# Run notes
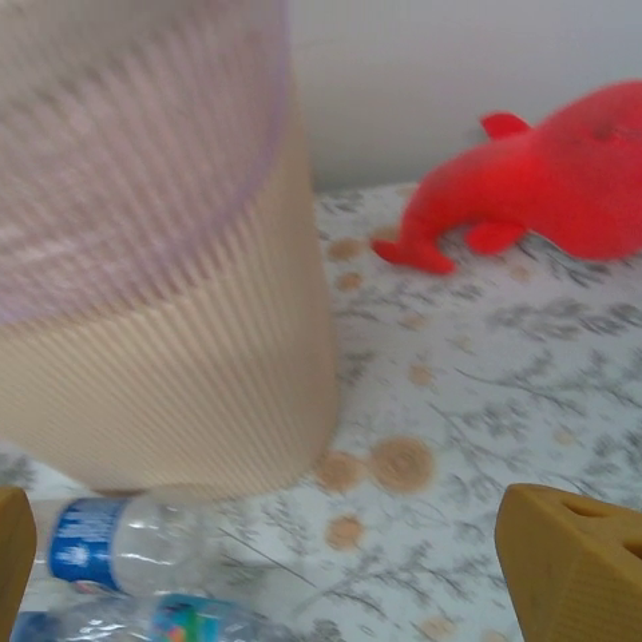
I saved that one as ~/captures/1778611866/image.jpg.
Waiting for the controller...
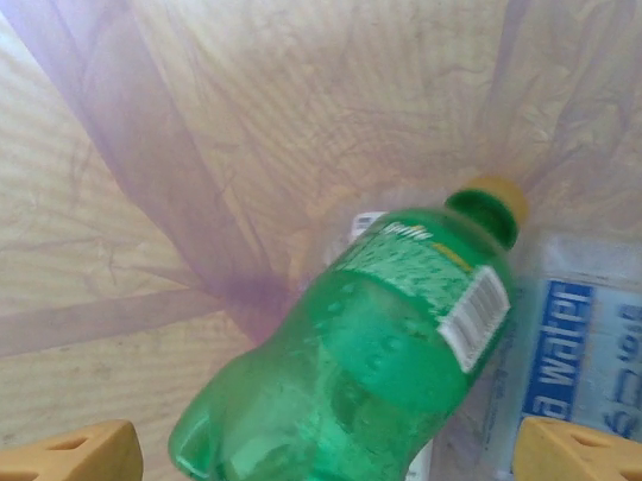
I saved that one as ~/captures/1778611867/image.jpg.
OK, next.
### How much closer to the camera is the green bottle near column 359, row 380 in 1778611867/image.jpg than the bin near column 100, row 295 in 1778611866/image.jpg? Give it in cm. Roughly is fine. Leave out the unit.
6

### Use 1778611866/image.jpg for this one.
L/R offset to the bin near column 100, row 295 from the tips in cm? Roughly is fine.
5 left

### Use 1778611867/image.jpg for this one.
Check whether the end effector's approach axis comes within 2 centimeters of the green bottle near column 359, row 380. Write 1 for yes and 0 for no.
1

